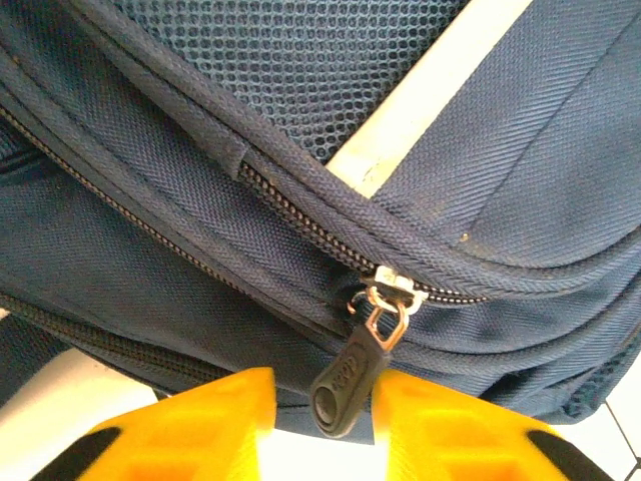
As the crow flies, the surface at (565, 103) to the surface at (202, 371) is 107 millimetres.
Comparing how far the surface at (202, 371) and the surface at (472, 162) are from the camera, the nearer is the surface at (472, 162).
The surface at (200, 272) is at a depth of 90 millimetres.
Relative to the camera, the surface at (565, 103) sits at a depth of 82 millimetres.
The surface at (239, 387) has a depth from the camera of 80 millimetres.
